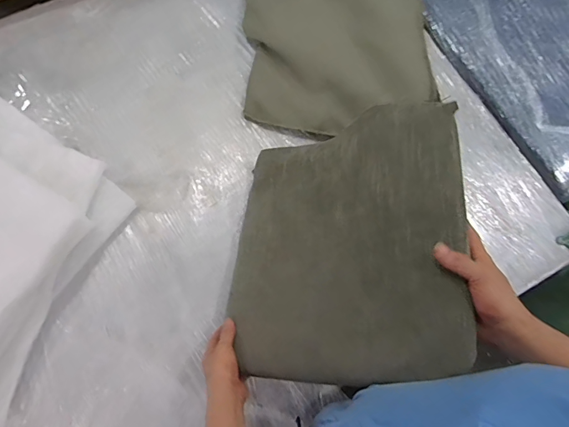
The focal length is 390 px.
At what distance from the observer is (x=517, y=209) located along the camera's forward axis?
2.882 ft

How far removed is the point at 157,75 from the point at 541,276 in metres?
0.997

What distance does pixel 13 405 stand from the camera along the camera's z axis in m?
0.722

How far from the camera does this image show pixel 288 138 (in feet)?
2.994

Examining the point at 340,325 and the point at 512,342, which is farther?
the point at 340,325

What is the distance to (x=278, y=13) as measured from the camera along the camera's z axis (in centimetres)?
96.5

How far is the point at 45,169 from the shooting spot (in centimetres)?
82.1

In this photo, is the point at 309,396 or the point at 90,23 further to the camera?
the point at 90,23

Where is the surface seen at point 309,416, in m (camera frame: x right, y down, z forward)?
(0.047, 0.388, 0.742)

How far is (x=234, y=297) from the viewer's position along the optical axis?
0.730 metres

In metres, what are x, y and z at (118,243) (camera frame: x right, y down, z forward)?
(-0.353, 0.064, 0.827)

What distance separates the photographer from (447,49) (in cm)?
100.8

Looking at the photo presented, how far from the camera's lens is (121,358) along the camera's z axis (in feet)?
2.467

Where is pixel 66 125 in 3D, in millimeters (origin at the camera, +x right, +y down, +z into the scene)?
(-501, -203, 891)

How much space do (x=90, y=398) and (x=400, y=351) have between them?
1.952 feet

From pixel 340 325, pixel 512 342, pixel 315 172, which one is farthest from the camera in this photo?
pixel 315 172

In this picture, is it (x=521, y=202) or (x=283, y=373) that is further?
(x=521, y=202)

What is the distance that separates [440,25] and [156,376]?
106.5 centimetres

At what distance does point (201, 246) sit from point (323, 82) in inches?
18.06

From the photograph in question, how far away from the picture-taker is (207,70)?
38.28 inches

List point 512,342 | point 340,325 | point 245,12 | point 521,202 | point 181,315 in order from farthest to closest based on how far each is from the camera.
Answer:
point 245,12, point 521,202, point 181,315, point 340,325, point 512,342

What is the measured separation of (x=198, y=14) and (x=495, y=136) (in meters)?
0.802

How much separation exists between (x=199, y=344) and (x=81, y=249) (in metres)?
0.312
